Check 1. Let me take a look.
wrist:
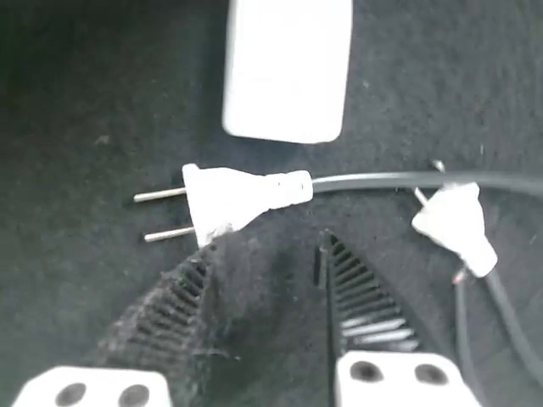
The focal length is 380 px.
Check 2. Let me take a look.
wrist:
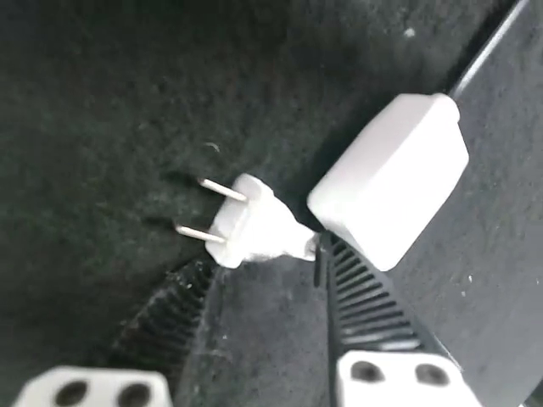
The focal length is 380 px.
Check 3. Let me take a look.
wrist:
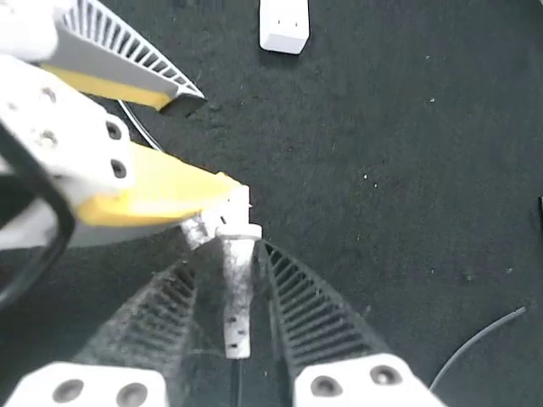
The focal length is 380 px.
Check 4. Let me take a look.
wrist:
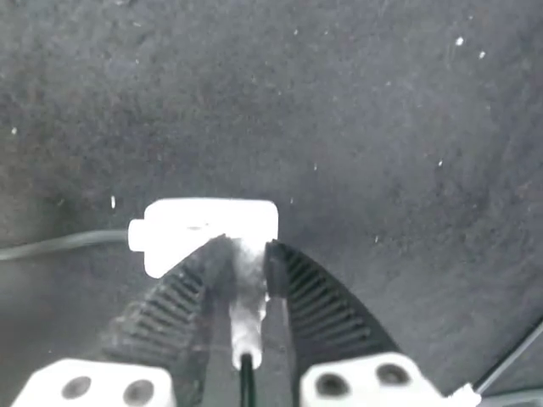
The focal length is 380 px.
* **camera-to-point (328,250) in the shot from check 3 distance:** 23.3 centimetres
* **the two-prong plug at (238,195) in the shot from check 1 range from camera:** 12.2 centimetres
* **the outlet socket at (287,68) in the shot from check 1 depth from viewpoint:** 9.9 centimetres
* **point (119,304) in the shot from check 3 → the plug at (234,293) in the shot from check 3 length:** 11.3 centimetres
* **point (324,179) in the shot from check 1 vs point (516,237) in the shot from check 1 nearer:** point (324,179) in the shot from check 1
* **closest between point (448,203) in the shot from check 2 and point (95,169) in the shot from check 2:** point (95,169) in the shot from check 2
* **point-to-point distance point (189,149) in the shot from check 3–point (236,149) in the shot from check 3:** 2.8 centimetres
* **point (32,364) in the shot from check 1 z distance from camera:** 11.8 centimetres
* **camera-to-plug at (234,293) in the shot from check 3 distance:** 11.3 centimetres
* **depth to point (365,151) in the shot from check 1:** 13.5 centimetres
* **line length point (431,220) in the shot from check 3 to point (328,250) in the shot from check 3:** 7.5 centimetres
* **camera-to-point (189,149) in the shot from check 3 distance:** 22.8 centimetres
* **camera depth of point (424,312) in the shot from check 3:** 23.6 centimetres
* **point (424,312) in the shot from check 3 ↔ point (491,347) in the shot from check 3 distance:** 4.9 centimetres
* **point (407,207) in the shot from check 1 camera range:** 14.6 centimetres
